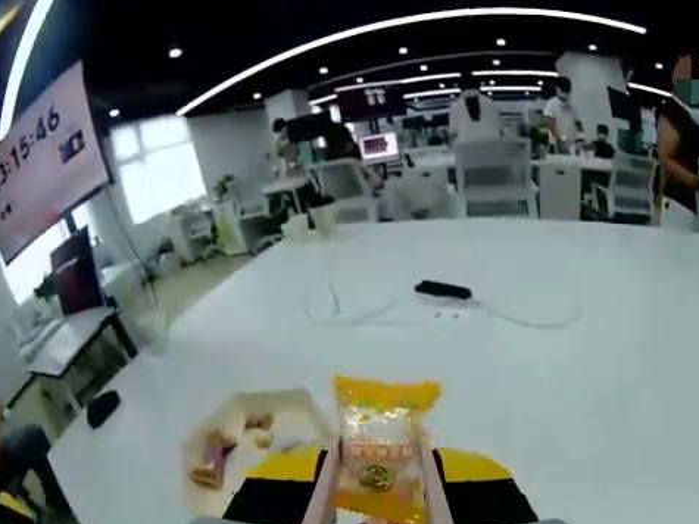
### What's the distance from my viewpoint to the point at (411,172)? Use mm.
Maybe 2604 millimeters.

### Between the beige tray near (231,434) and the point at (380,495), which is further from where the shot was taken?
The beige tray near (231,434), it's more distant.

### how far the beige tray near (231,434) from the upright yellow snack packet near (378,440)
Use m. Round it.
Close to 0.33 meters.

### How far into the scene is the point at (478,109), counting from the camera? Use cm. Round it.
It's 196 centimeters away.

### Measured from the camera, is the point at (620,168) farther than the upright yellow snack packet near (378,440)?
yep

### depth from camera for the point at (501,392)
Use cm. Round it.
It's about 33 centimeters away.

